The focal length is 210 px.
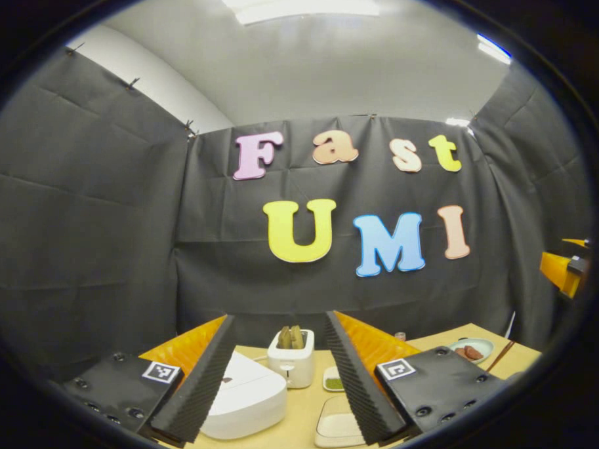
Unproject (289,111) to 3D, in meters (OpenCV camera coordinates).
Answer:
(-0.116, -1.839, 2.609)

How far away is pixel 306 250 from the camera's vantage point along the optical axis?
972mm

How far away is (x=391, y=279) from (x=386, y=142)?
0.86m

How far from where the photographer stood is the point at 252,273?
982 millimetres

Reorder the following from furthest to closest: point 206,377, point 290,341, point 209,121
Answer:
1. point 209,121
2. point 290,341
3. point 206,377

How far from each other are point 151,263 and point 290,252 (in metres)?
0.73

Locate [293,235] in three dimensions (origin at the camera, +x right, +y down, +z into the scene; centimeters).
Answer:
(-2.8, 6.1, 100.7)

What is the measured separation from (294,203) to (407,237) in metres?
0.60

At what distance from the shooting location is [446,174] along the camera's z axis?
39.47 inches

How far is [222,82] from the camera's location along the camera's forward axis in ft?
6.34

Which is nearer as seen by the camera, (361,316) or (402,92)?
(361,316)

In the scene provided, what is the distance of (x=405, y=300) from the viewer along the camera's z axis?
877 mm

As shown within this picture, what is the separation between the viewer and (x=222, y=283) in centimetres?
98.4

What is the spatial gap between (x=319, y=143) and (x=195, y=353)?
47.25 inches

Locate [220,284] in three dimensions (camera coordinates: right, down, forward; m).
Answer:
(-0.404, 0.352, 0.984)

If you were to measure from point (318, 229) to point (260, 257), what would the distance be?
12.56 inches

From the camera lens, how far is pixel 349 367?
0.08 meters

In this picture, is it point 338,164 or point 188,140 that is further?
point 188,140

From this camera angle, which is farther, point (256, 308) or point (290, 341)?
point (256, 308)

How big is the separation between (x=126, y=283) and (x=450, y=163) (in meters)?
1.93

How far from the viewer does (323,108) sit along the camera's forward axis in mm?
2488

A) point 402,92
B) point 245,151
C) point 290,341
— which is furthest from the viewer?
point 402,92

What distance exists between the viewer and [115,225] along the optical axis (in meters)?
0.67
